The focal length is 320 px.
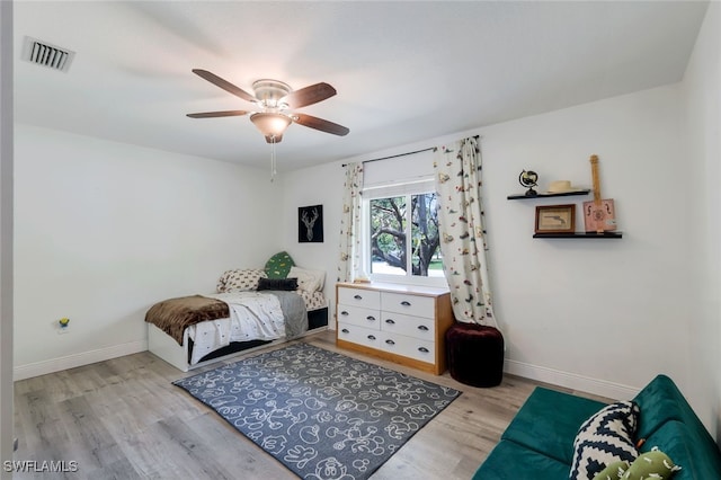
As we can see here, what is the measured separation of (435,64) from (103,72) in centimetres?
224

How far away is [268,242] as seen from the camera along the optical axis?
5.20 m

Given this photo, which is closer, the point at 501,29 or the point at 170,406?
the point at 501,29

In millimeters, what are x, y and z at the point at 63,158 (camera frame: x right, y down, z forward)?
(-3111, -856, 3340)

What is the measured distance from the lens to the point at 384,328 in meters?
3.54

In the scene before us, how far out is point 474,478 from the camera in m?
1.24

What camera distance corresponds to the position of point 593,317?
2701mm

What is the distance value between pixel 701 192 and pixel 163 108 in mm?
3916

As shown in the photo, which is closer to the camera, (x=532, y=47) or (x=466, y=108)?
(x=532, y=47)

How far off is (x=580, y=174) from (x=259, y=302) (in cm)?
357

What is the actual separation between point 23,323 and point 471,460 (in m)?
4.16

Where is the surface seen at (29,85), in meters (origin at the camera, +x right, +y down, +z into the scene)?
(-2.42, -1.13, 2.33)

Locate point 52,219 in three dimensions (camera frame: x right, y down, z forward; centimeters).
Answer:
(-316, -21, 327)

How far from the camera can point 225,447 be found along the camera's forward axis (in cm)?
205

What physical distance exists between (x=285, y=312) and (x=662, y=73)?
4.14 meters

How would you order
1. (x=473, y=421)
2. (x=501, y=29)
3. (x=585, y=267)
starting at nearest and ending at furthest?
(x=501, y=29), (x=473, y=421), (x=585, y=267)

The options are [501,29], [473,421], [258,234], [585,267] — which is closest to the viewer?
[501,29]

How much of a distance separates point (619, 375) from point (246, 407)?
119 inches

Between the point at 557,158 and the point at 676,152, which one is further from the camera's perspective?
the point at 557,158

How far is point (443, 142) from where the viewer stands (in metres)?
3.53

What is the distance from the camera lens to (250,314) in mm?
3707

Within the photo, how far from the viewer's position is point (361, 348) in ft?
12.3

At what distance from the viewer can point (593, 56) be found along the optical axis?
6.61ft
